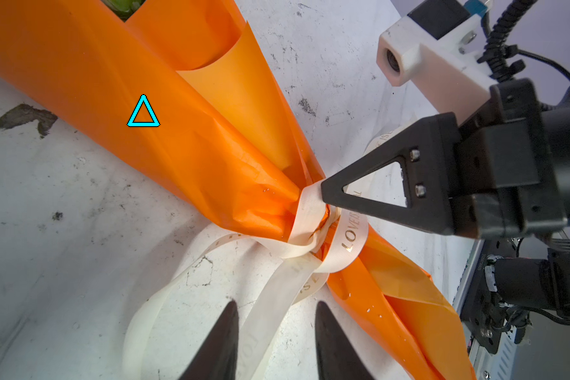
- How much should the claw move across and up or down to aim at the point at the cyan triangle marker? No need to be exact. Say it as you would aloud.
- Left: eight centimetres / up: seven centimetres.
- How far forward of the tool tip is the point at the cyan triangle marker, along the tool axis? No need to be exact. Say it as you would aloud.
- Seven centimetres.
